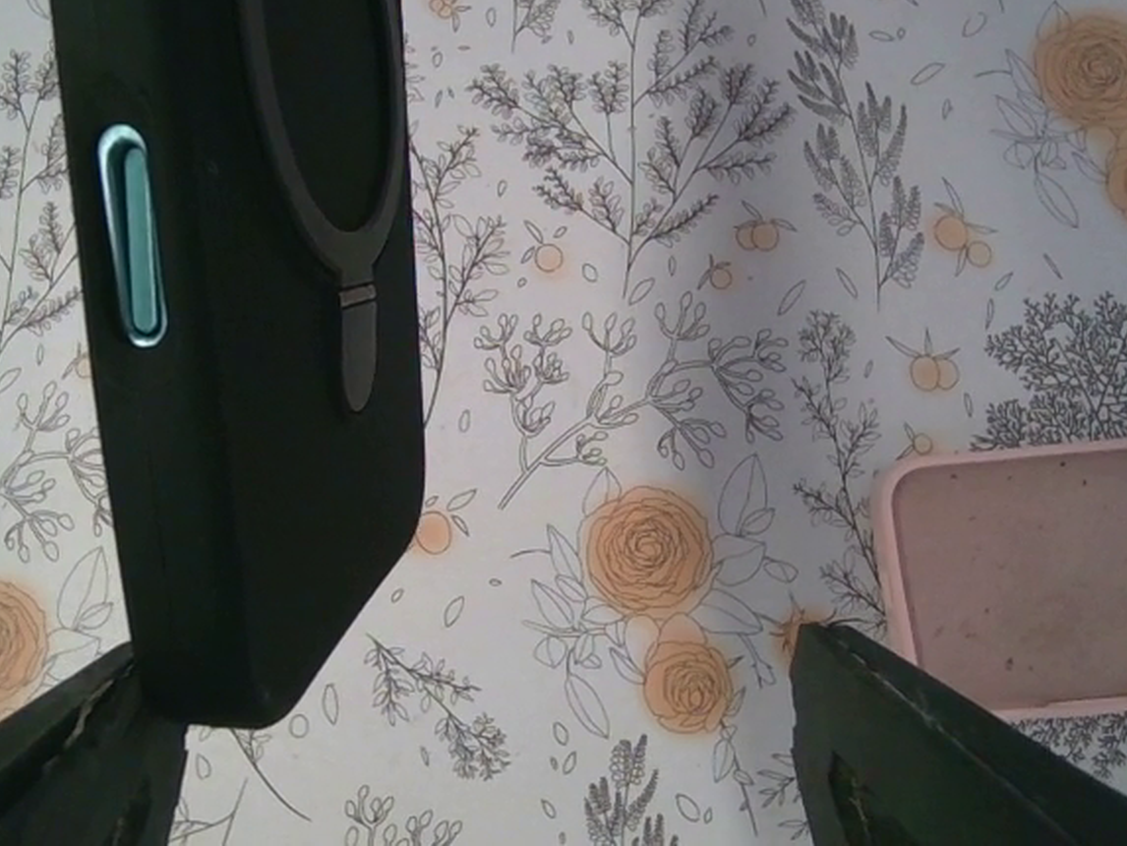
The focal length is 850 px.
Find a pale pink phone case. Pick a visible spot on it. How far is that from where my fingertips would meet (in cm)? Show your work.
Where the fingertips would meet: at (492, 682), depth: about 9.5 cm
Pale pink phone case: at (1094, 575), depth: about 25.1 cm
Ahead = object depth - fingertip depth = 25.1 - 9.5 = 15.6 cm
Right of the fingertips: about 18.4 cm
Down from the fingertips: about 2.4 cm
Total distance = sqrt(ahead^2 + right^2 + down^2) = sqrt(15.6^2 + 18.4^2 + 2.4^2) = 24.2 cm
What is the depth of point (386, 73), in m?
0.122
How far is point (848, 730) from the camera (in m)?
0.082
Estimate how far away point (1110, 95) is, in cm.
27.8
